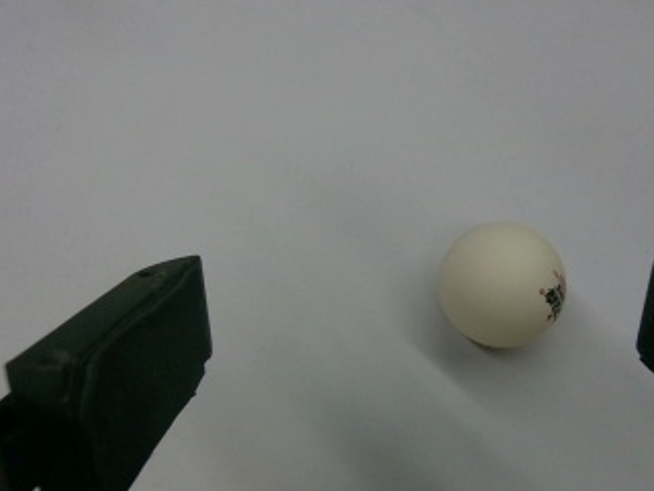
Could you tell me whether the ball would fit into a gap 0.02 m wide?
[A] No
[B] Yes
[A]
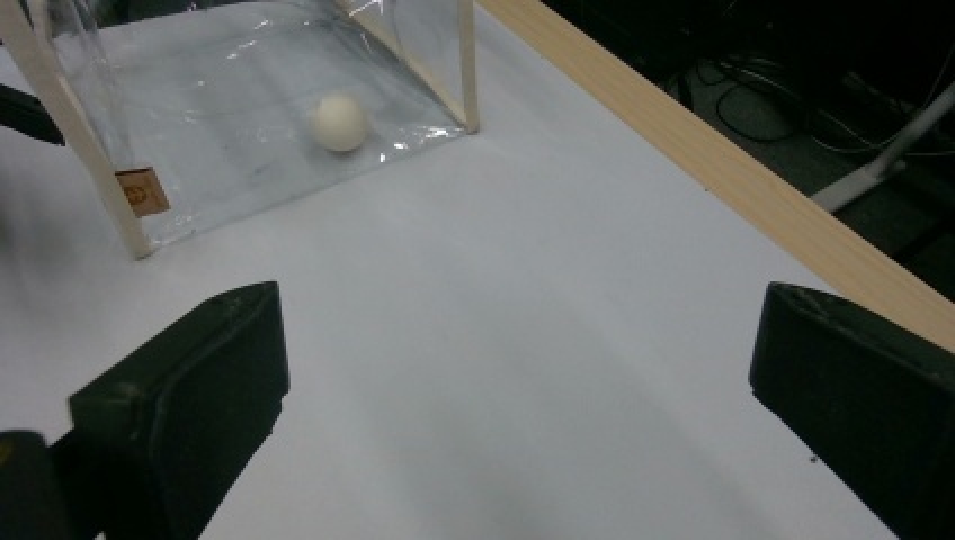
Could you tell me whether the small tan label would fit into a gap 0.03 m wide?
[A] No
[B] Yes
[B]
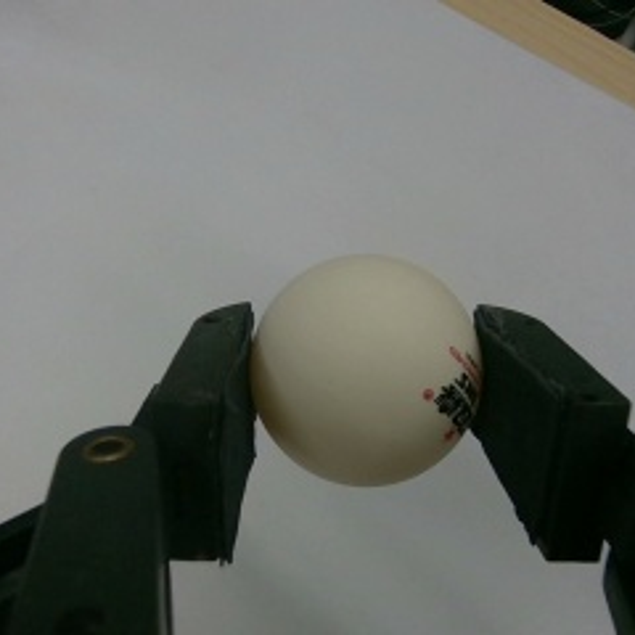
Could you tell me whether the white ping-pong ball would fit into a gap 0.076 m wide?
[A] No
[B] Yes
[B]
